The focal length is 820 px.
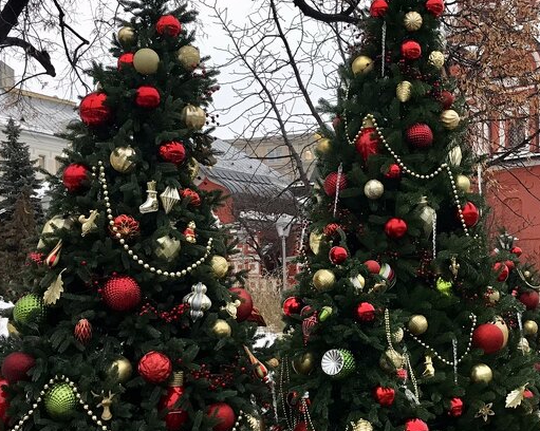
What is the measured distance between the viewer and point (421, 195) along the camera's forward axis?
454cm

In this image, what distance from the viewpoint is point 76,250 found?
3.91m

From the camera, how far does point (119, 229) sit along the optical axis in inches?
151

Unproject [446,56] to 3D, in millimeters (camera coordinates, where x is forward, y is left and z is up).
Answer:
(4944, -1087, 982)

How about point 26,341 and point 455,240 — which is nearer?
point 26,341

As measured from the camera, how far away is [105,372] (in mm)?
3727

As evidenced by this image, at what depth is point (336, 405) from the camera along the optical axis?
4321 mm

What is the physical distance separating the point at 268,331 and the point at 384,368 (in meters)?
15.3

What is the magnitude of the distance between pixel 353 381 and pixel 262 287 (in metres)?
16.8

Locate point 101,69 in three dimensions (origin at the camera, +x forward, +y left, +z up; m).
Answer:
(4.10, 0.81, 0.71)

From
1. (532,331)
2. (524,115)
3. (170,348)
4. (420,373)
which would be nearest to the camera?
(170,348)

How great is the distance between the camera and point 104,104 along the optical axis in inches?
159

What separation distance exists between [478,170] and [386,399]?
6.04 feet

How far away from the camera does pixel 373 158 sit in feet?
15.2

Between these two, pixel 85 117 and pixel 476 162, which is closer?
pixel 85 117

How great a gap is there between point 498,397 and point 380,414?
967 millimetres

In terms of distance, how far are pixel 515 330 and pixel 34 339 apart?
3.10 meters

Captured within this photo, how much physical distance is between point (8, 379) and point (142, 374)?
613 mm

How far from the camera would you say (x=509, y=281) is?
6006mm

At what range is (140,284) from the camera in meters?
3.92

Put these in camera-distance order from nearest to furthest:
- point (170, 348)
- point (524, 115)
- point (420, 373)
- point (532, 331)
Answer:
point (170, 348), point (420, 373), point (532, 331), point (524, 115)

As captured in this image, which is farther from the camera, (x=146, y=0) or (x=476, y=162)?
(x=476, y=162)

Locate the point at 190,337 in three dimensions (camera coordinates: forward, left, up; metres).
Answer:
(3.95, 0.37, -0.58)
